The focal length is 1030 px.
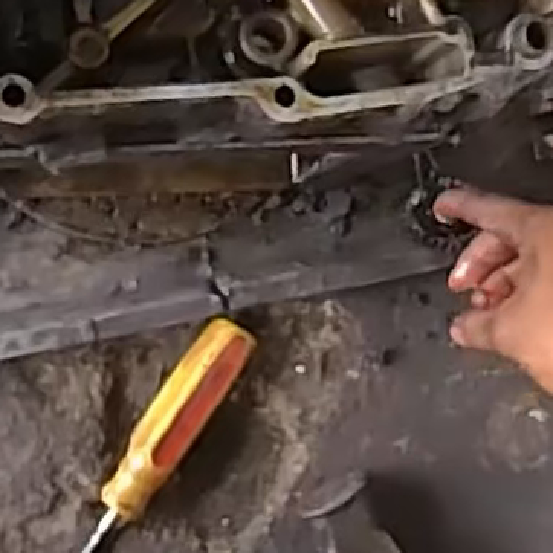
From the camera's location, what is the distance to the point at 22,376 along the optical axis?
546mm

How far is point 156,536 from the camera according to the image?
557mm

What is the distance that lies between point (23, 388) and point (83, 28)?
0.917ft

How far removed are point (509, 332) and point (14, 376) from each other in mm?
258

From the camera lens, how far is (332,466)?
573mm

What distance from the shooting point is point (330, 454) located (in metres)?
0.57

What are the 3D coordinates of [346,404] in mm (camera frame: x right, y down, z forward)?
(39, 71, 574)

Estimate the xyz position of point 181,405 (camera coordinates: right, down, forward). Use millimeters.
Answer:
(-50, 68, 542)

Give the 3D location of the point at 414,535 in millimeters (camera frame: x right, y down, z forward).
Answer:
(76, 142, 563)

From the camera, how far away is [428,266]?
55.5 centimetres

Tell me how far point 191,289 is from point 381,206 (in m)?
0.11

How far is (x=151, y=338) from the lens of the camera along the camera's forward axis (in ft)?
1.88

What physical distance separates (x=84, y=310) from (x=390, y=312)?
0.553 ft

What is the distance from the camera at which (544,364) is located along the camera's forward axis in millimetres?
459

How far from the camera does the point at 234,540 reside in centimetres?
56.6

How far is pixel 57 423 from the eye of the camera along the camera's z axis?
550 mm
